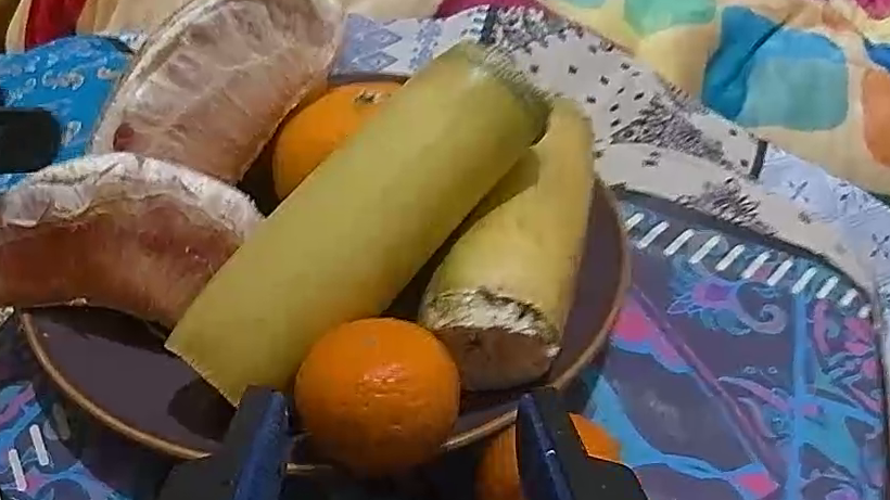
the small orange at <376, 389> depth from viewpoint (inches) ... 5
